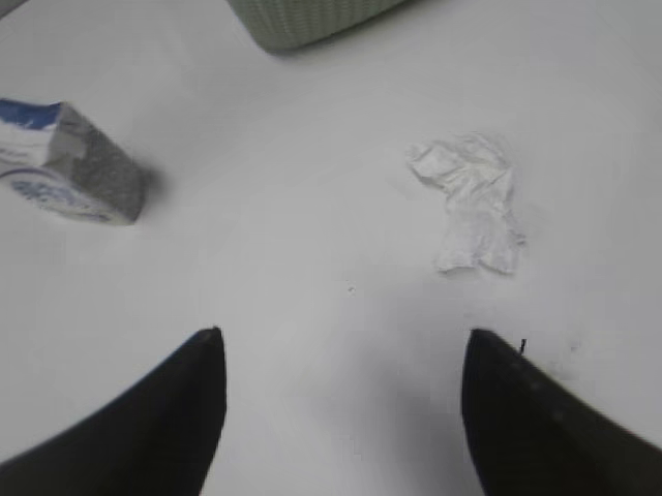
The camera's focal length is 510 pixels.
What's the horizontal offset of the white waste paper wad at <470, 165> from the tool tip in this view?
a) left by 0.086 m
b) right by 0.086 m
b
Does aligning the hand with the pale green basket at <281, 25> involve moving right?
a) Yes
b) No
b
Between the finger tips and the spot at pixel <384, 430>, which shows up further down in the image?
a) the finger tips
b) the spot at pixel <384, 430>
b
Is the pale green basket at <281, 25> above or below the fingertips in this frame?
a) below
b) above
b
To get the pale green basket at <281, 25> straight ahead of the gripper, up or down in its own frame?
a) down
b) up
b
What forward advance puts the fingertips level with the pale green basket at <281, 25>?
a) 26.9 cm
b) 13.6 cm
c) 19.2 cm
a
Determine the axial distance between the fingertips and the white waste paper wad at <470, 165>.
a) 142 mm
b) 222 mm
b
